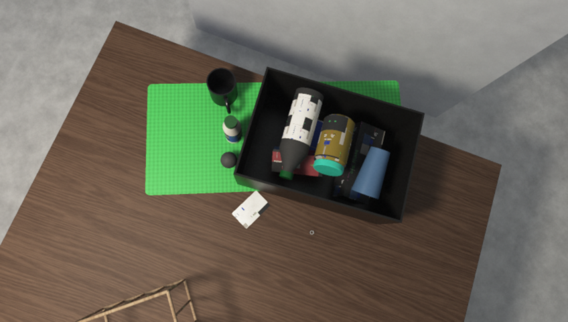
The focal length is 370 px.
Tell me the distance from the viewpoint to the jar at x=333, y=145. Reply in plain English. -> Depth: 789 mm.
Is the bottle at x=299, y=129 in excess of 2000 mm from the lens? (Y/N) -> N
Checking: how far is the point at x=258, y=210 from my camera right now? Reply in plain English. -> The point at x=258, y=210 sits about 945 mm away.
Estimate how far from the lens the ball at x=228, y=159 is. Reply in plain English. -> Looks like 922 mm.
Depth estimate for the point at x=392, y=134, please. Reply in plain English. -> The point at x=392, y=134 sits about 1008 mm away.
